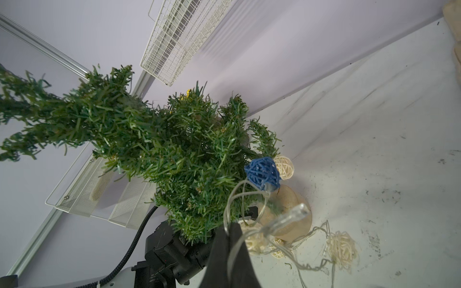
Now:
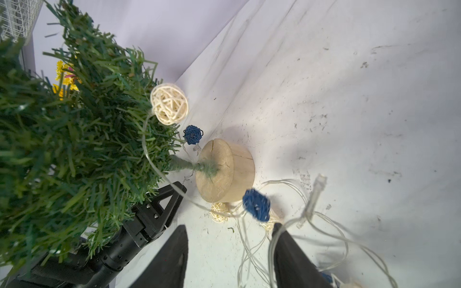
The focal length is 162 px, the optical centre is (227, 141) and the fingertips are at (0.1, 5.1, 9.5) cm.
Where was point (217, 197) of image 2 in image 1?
[280, 233]
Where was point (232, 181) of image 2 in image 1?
[294, 224]
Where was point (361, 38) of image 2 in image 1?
[439, 138]
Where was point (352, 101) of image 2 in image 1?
[428, 188]
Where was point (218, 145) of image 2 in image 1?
[284, 190]
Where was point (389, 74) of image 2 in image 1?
out of view
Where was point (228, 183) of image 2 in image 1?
[291, 225]
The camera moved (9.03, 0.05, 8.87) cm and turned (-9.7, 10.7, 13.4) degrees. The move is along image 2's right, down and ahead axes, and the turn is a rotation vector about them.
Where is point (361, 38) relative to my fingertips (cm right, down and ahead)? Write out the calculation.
Same point in image 1: (439, 138)
Lens distortion: small, but non-square pixels can throw off triangulation
Estimated depth ≈ 19.2 cm
Right of the camera ≈ 16.0 cm
Down from the camera ≈ -11.4 cm
From the fingertips = (right, down, depth) − fingertips = (16.0, -11.4, 19.2) − (0.1, 5.1, 9.5) = (15.9, -16.5, 9.7) cm
Between the fingers? no
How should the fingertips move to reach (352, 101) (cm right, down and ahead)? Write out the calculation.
Same point in image 1: (428, 188)
Lens distortion: small, but non-square pixels can throw off triangulation
Estimated depth ≈ 18.6 cm
Right of the camera ≈ 14.4 cm
Down from the camera ≈ -4.2 cm
From the fingertips = (right, down, depth) − fingertips = (14.4, -4.2, 18.6) − (0.1, 5.1, 9.5) = (14.3, -9.3, 9.1) cm
Between the fingers? no
